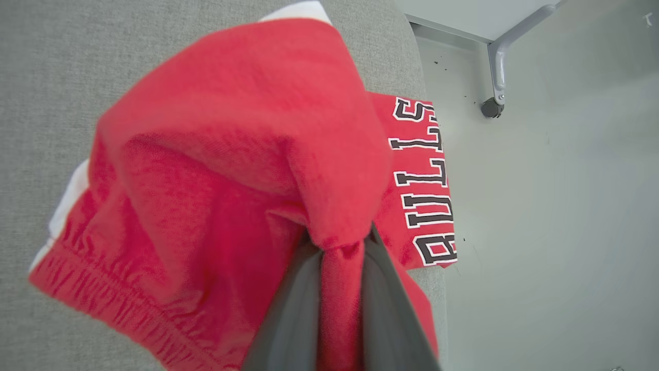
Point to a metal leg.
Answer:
[495, 67]

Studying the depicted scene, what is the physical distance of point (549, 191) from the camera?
2.684 ft

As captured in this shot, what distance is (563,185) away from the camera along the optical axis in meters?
0.824

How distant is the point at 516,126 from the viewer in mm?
778

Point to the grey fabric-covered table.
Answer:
(41, 77)

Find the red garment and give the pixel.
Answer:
[231, 129]
